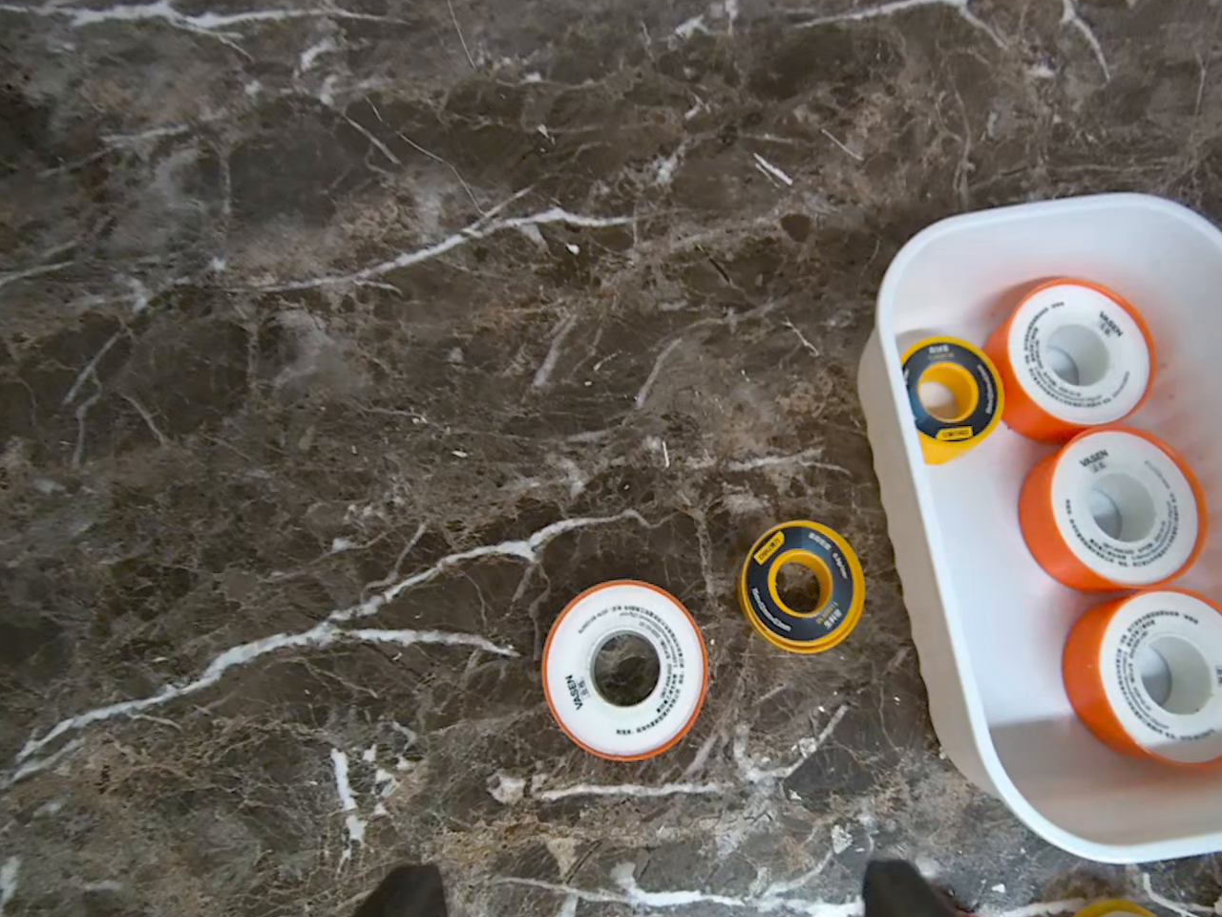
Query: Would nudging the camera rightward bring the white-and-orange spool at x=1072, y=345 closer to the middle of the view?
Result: yes
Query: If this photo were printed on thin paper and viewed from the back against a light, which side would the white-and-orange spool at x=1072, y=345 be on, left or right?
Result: left
